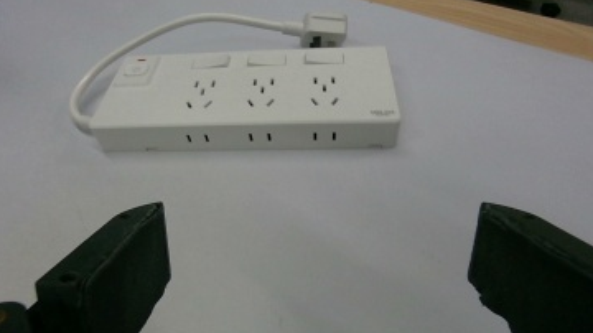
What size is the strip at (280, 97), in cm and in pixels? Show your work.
True span ≈ 21.1 cm
Opposite edges: (100, 100), (395, 96)
Span in pixels = √((395 − 100)² + (100 − 96)²) = 295 px
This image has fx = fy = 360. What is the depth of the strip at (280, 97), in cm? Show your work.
Depth = focal length × true span / span in pixels = 360 × 21.1 / 295 = 25.7 cm
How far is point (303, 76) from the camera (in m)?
0.260
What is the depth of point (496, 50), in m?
0.303
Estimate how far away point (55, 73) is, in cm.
33.4
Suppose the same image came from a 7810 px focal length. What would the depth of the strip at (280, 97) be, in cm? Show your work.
Depth = focal length × true span / span in pixels = 7810 × 21.1 / 295 = 558.6 cm
